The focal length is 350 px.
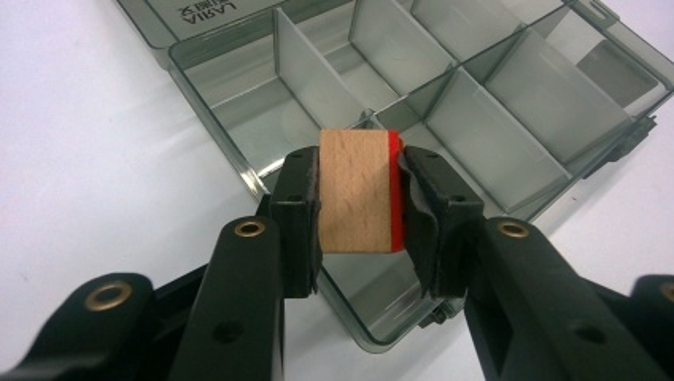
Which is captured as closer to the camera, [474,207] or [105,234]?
[474,207]

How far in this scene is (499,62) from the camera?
0.179 meters

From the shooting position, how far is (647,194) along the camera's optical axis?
7.20 inches

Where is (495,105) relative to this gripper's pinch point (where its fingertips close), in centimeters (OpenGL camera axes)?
(5.4, 3.6, -2.7)

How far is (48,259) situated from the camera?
0.131m

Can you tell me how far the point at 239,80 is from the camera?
0.173 metres

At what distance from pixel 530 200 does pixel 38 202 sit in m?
0.205

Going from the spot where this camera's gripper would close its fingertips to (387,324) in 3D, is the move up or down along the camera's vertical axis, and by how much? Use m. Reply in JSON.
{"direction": "down", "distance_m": 0.051}

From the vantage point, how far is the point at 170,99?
0.167m

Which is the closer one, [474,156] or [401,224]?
[401,224]

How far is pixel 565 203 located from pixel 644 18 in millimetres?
183

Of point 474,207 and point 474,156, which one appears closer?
point 474,207

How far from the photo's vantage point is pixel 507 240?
0.066 meters

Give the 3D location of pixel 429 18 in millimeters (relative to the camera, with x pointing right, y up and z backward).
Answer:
(54, 101, -200)

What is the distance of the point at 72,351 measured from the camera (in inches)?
1.80

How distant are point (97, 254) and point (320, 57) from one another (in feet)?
0.383

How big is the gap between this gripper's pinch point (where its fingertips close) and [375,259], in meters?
0.047

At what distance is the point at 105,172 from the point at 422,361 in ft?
0.504

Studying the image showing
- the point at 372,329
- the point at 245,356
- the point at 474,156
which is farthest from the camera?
the point at 474,156

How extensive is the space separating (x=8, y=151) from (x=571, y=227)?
0.258m

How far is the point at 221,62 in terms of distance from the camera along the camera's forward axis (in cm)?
16.9

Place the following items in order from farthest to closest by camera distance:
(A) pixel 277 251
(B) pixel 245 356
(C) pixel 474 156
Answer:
(C) pixel 474 156, (A) pixel 277 251, (B) pixel 245 356

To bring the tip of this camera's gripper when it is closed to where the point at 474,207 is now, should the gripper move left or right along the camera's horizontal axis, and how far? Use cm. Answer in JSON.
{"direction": "right", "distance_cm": 1.9}

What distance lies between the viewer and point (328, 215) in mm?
89

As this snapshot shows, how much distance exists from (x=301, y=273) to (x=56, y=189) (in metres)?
0.128

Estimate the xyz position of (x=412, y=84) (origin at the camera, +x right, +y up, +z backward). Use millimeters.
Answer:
(38, 53, -172)

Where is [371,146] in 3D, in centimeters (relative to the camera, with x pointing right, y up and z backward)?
(0.9, 1.2, -9.2)
